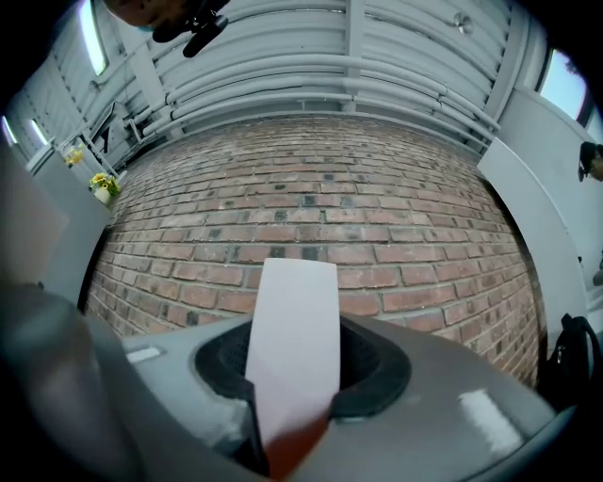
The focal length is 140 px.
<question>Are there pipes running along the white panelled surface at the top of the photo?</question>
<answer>Yes, there are</answer>
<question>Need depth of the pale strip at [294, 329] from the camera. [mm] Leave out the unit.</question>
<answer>73</answer>
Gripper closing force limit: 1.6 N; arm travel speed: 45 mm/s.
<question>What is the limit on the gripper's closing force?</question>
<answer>1.6 N</answer>
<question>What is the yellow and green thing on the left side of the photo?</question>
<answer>It looks like a bunch of yellow flowers with green leaves.</answer>
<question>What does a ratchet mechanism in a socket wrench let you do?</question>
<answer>It lets you turn a fastener in one direction while swinging the handle back freely, without lifting the wrench off.</answer>
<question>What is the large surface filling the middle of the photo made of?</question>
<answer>Reddish-brown bricks</answer>
